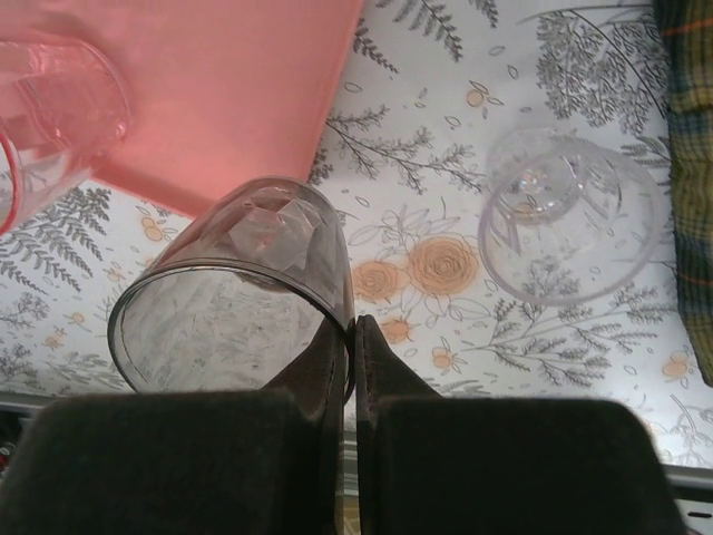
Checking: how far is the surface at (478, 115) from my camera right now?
~8.3 in
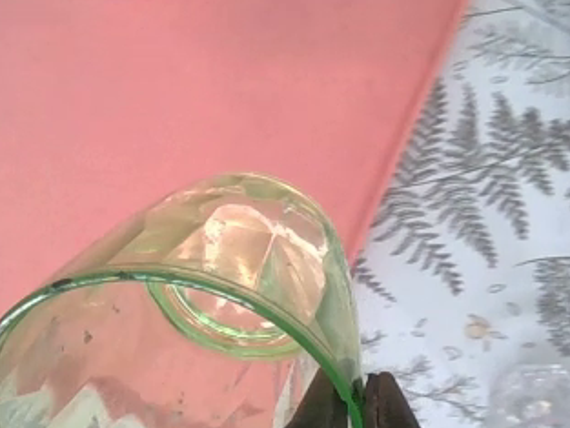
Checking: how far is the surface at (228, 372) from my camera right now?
~7.7 in
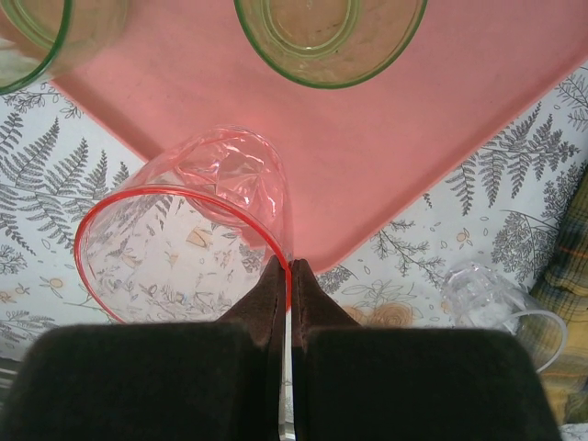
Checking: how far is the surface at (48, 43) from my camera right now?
~7.7 in
